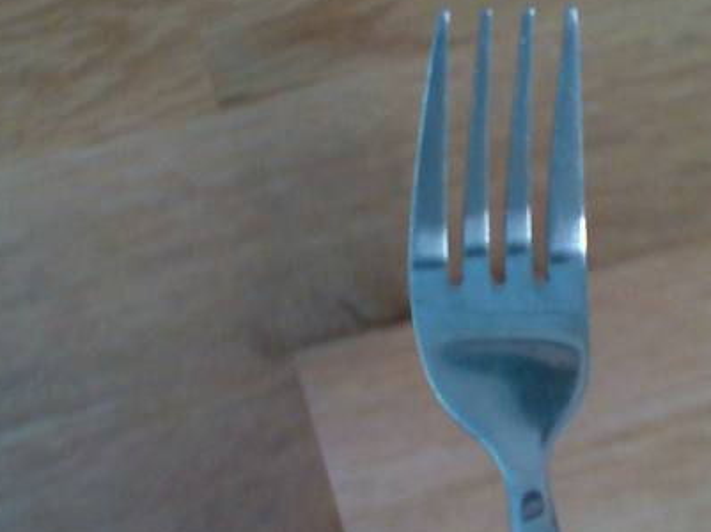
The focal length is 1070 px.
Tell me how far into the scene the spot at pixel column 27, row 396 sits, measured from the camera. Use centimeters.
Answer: 19.1cm
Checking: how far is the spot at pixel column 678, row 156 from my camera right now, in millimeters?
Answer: 200mm
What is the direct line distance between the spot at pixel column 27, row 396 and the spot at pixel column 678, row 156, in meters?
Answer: 0.126m
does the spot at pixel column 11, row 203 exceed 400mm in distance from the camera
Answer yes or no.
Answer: No
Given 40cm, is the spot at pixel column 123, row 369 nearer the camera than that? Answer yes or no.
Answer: Yes
